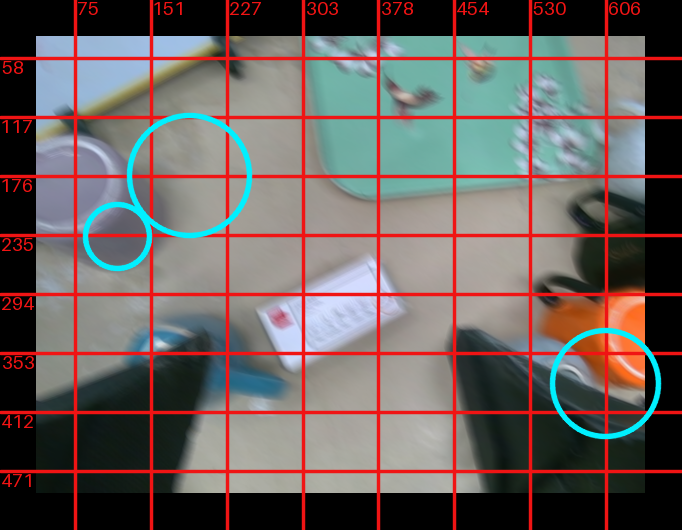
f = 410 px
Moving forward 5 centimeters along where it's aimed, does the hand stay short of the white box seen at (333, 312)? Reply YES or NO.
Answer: YES
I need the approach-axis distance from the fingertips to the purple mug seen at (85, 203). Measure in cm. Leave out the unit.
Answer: 14.5
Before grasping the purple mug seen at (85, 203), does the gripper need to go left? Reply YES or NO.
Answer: YES
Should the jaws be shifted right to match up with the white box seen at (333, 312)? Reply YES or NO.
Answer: NO
